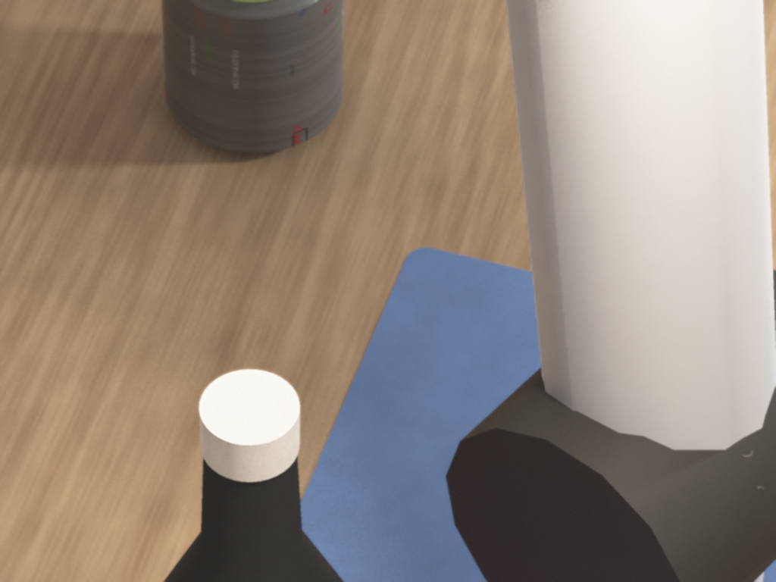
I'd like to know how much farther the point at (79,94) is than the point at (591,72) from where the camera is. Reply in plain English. Something like 55 cm.
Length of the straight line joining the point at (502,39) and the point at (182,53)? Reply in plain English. Looks like 17 cm.
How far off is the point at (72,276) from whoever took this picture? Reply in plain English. Roughly 151 cm.
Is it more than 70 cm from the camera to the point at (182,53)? yes
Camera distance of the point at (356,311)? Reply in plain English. It's roughly 150 cm from the lens.
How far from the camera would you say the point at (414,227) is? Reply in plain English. It's 153 cm away.
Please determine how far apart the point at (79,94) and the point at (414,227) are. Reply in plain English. Looks like 17 cm.
